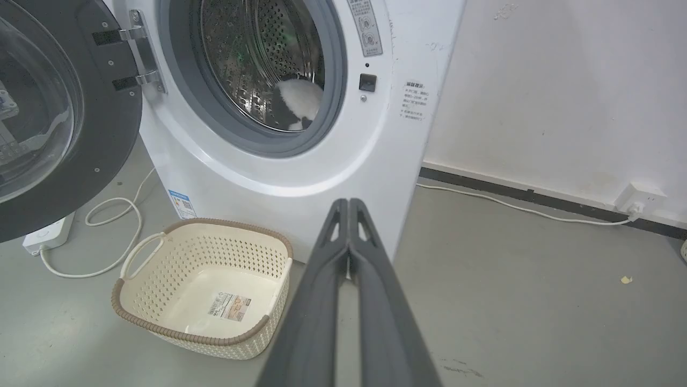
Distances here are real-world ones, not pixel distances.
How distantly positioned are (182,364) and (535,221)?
3.417 feet

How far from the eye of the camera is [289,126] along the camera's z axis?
2.173ft

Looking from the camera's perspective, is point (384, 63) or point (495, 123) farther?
point (495, 123)

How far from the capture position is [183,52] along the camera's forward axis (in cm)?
45.8

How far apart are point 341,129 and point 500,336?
0.567 metres

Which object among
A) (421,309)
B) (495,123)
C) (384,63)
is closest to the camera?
(384,63)

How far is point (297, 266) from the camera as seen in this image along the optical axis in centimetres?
66.6

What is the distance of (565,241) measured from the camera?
78.1 centimetres

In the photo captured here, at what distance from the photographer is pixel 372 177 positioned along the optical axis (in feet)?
1.390

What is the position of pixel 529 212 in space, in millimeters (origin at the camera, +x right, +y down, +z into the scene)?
(637, 69, 877)

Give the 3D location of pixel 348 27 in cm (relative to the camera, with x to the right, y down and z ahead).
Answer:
(0.8, -20.8, 32.7)

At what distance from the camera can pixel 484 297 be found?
0.638 m

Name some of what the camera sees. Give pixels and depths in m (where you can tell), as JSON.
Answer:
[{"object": "door", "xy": [59, 107], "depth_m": 0.382}, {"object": "wall socket", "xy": [636, 199]}, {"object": "white power strip", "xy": [45, 237]}]

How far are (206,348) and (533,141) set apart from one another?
3.234 ft

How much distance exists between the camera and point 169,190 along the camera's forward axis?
0.681 m

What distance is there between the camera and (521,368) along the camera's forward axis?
51.6 cm

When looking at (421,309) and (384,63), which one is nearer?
(384,63)

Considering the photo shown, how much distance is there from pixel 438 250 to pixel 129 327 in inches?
30.48
